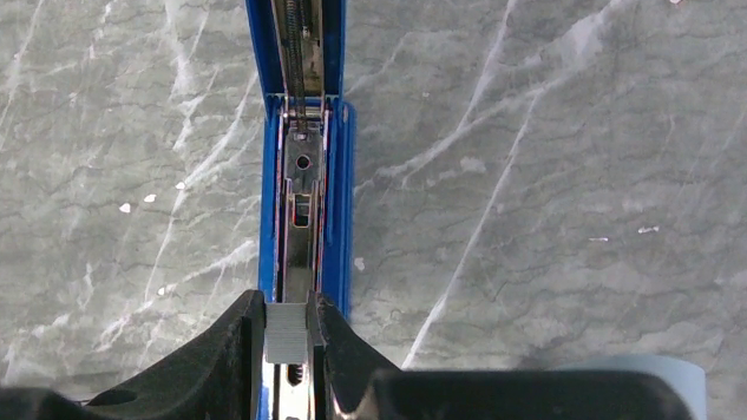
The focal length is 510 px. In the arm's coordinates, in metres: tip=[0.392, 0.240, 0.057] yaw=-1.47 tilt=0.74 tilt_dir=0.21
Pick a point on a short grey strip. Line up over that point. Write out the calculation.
Short grey strip: pixel (287, 347)
Spot straight below the gripper: (288, 302)
Gap right in the picture: about -0.002 m
Gap up in the picture: about -0.015 m
Picture right, in the arm's axes = (cos(yaw), sin(yaw)) = (cos(-1.47), sin(-1.47)) = (0.101, -0.995)
Picture up, in the arm's axes = (-sin(yaw), cos(yaw)) = (0.995, 0.101)
Move = gap right * picture right + gap up * picture up = -0.002 * (0.101, -0.995) + (-0.015) * (0.995, 0.101) = (-0.015, 0.000) m
New position = tip + move = (0.392, 0.240) + (-0.015, 0.000) = (0.377, 0.240) m
Distance to move = sqrt((-0.015)^2 + 0.000^2) = 0.015 m
Lined up before the move (within 0.02 m)? 0.015 < 0.02, so yes
